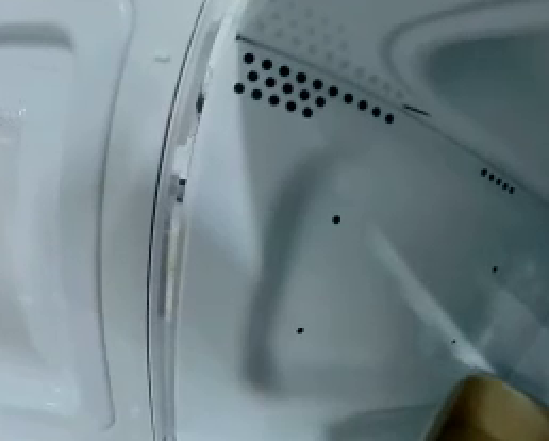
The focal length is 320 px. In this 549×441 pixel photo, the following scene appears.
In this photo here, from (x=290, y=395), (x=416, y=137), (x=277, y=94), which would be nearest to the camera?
(x=277, y=94)

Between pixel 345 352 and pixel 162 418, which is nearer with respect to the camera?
pixel 162 418

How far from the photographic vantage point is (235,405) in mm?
162

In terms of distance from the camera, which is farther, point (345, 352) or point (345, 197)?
point (345, 352)

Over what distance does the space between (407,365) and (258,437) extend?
11.7 centimetres

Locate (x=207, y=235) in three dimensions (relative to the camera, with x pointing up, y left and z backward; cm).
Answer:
(-0.5, 2.7, -14.1)

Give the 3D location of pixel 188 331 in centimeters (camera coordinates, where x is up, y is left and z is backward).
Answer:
(-4.9, 4.2, -15.3)

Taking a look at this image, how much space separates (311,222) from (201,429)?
0.398 ft

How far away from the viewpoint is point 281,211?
148mm

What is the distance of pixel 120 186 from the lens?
13.8 cm

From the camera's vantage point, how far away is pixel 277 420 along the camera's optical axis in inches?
6.45

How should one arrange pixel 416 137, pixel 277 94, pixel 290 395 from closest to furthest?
pixel 277 94 < pixel 416 137 < pixel 290 395

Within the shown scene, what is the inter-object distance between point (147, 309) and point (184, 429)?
2.63 inches

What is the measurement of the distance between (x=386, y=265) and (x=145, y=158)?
12.8 centimetres

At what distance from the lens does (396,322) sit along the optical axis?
0.193 meters

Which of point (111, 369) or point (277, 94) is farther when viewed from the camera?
point (111, 369)

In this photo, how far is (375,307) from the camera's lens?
0.611 feet

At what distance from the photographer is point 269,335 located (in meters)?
0.166

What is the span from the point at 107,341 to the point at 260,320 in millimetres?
77

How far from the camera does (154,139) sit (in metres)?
0.133

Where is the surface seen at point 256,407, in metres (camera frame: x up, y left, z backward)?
(-0.101, 0.016, -0.166)

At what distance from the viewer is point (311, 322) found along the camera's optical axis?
0.178 meters

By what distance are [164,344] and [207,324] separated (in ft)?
0.080
